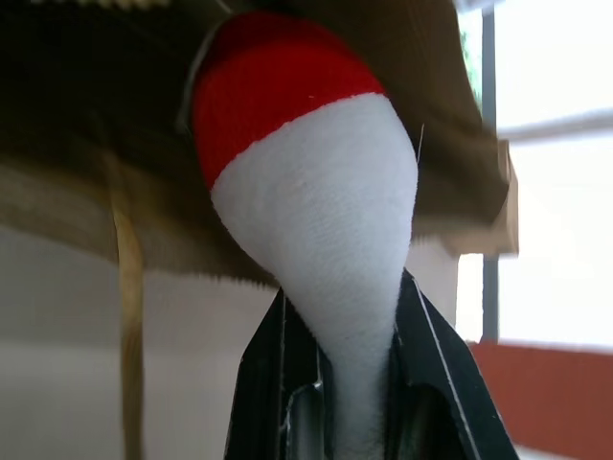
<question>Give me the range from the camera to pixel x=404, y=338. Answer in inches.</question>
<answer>2.4 in</answer>
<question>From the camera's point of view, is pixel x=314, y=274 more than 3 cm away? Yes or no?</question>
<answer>yes</answer>
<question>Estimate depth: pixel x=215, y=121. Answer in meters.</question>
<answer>0.068 m</answer>
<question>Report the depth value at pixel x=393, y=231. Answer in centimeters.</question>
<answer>6.1 cm</answer>
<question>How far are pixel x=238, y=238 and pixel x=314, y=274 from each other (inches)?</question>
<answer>0.6 in</answer>
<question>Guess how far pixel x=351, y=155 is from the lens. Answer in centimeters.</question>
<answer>5.9 cm</answer>
